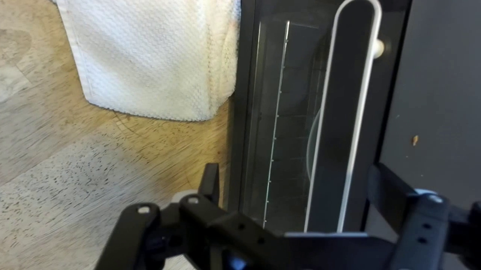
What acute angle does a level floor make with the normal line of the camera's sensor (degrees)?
60 degrees
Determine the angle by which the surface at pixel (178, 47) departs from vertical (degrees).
87 degrees
